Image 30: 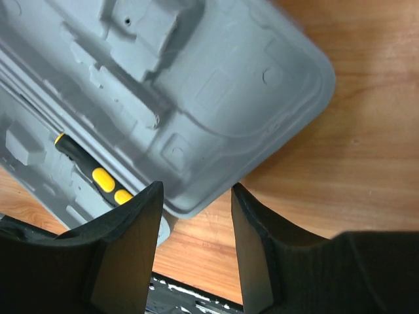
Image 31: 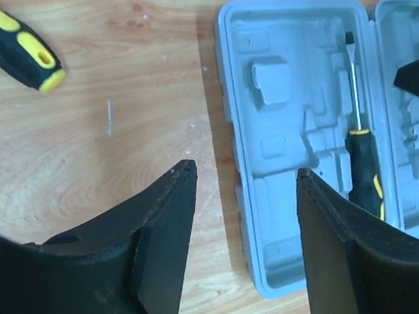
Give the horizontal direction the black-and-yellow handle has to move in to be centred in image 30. right
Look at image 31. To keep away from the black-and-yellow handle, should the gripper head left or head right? right
